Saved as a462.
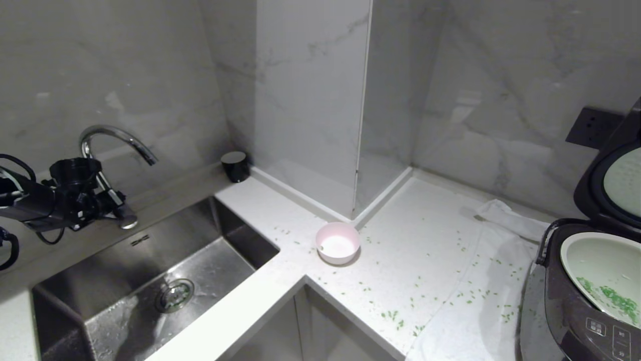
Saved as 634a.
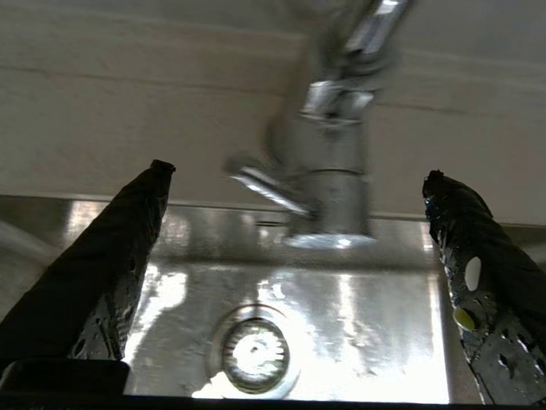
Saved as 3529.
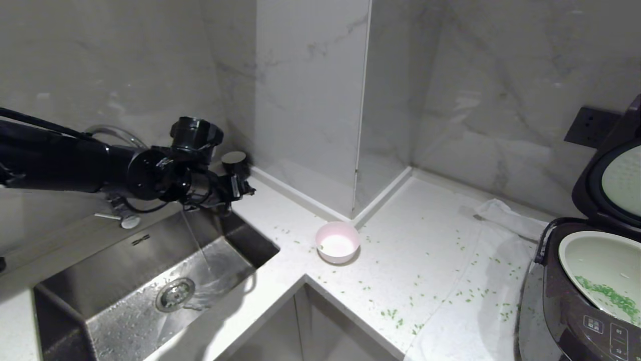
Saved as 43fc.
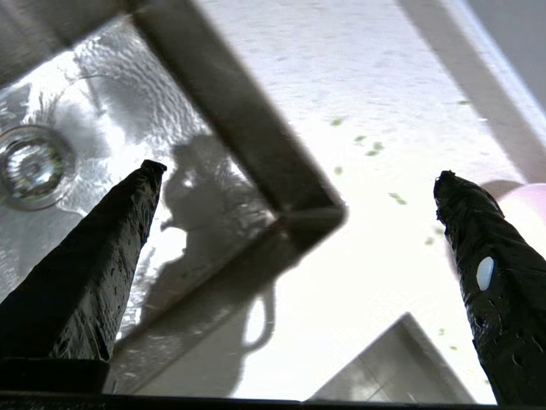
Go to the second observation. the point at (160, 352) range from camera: 41.0 centimeters
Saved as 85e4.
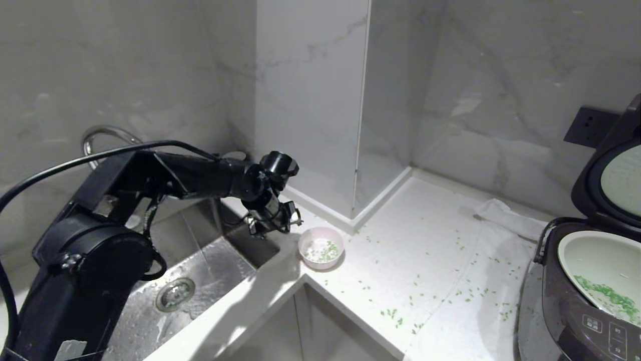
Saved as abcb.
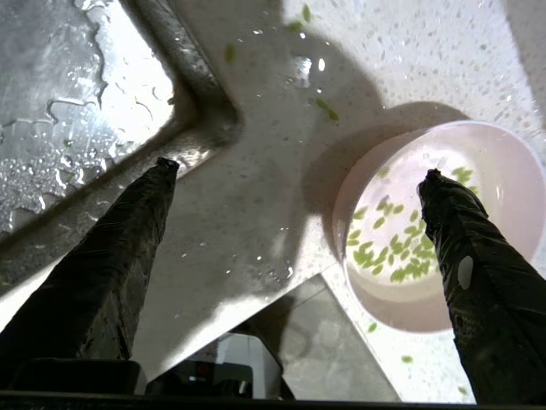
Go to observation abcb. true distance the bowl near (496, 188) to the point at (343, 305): 13.3 centimeters
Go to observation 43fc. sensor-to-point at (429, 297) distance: 36.4 centimeters
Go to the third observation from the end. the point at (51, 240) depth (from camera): 49.2 centimeters
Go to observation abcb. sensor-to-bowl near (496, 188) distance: 25.8 centimeters
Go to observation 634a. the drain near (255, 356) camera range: 42.4 centimeters
